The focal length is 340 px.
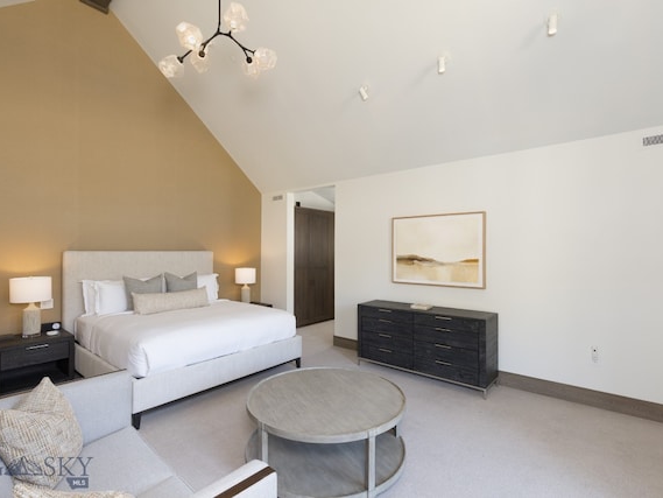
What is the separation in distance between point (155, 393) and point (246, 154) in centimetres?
374

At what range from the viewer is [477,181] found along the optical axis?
3811mm

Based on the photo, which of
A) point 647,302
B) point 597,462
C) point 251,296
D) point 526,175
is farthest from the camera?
point 251,296

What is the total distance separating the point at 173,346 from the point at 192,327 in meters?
0.27

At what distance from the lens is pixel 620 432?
272cm

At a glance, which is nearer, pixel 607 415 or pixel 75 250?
pixel 607 415

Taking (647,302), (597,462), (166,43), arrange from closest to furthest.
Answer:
1. (597,462)
2. (647,302)
3. (166,43)

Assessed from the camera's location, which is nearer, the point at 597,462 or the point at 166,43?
the point at 597,462

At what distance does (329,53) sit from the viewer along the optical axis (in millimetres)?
3344

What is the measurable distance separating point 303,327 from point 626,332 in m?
4.40

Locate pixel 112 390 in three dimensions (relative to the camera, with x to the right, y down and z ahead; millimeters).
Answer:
(-1206, 775, 1848)

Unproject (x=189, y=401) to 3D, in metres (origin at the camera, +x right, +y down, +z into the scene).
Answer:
(-1.33, 1.42, 3.15)

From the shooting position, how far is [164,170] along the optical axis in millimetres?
4747

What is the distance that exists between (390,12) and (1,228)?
428cm

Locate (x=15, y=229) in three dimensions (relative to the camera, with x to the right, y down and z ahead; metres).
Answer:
(-3.31, -0.21, 3.49)

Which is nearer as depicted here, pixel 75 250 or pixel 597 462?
pixel 597 462

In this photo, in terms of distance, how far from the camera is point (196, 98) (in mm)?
4846

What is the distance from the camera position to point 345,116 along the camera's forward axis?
3954mm

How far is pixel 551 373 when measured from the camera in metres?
3.38

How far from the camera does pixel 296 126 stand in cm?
441

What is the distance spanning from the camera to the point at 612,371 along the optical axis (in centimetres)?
309

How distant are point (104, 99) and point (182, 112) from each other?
101cm

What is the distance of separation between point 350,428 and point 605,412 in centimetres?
256
